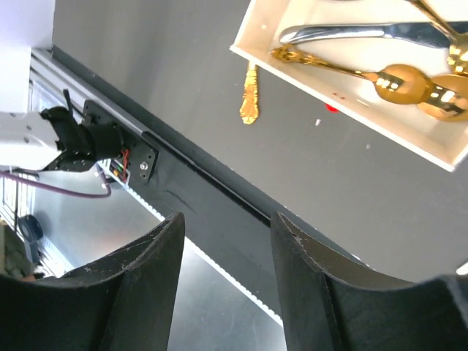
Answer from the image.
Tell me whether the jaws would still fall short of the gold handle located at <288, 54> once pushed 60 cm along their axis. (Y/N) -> N
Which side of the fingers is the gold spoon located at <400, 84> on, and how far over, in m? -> Right: 0.162 m
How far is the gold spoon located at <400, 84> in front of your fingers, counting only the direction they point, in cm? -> ~16.0 cm
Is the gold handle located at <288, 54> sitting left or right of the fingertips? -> Right
